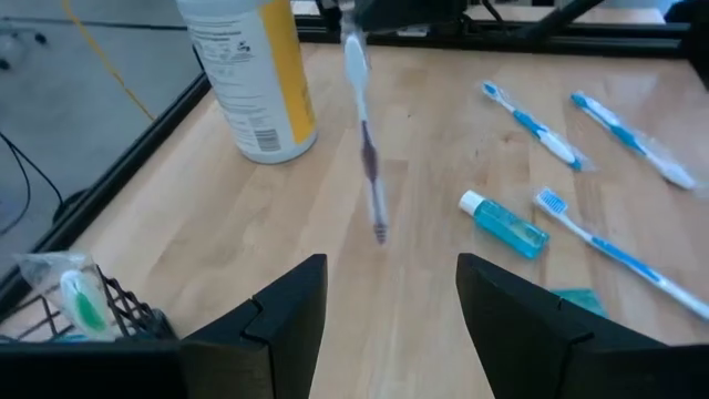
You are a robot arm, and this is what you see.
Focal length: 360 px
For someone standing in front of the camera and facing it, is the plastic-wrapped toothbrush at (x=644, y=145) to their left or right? Left
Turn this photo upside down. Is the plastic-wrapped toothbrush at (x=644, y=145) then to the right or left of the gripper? Left
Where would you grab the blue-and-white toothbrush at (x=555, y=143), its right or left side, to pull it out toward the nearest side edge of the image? Right
